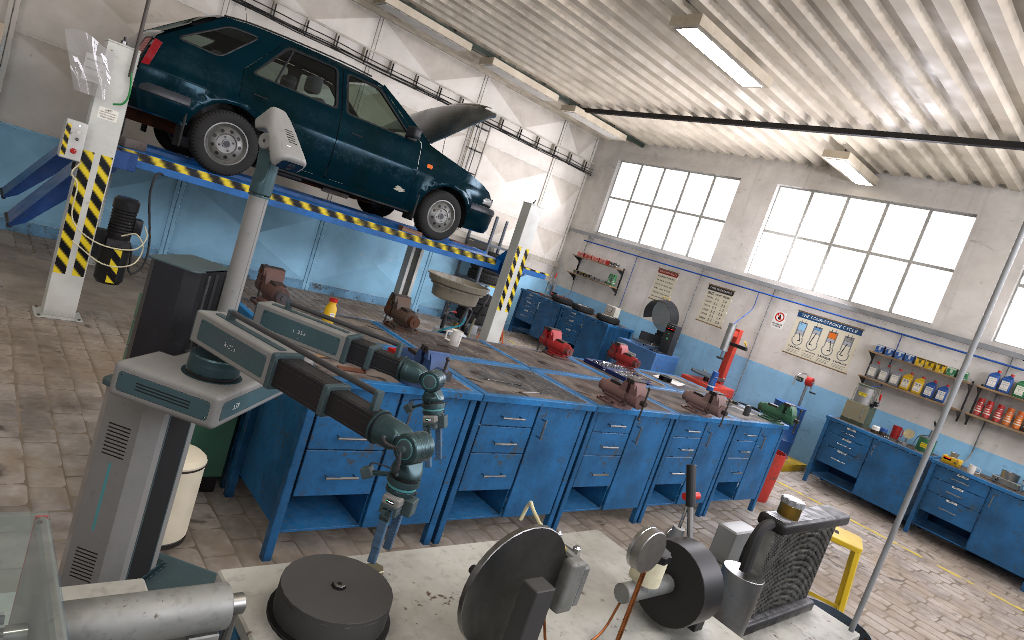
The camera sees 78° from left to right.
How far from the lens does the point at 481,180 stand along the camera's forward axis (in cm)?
1039.0

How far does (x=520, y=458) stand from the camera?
350.9 cm

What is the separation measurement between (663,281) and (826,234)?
99.39 inches

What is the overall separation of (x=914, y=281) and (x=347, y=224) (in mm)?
6743

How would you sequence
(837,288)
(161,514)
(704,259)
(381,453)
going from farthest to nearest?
(704,259)
(837,288)
(381,453)
(161,514)

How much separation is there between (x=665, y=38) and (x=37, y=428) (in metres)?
5.837

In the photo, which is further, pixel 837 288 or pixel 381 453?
pixel 837 288

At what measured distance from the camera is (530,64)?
27.842ft

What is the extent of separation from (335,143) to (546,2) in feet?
8.240

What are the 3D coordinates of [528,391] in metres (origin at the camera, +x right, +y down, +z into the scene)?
(0.092, 0.400, 3.529)

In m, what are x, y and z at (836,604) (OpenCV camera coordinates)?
(1.891, 1.658, 3.678)

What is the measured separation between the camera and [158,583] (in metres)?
1.968

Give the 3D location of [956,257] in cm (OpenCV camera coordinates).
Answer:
(525.2, -73.8, 745.7)

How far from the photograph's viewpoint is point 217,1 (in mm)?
7365

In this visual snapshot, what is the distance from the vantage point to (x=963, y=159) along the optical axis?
6810 millimetres

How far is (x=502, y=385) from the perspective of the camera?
346.4cm

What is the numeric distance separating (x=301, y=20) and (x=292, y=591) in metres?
8.338

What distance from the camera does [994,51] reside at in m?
4.514

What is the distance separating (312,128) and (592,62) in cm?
353.4

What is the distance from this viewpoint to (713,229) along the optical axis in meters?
9.859

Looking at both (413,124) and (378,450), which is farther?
(413,124)

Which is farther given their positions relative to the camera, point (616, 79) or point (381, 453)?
point (616, 79)

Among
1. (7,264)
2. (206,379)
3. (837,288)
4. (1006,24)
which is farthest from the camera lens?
(837,288)
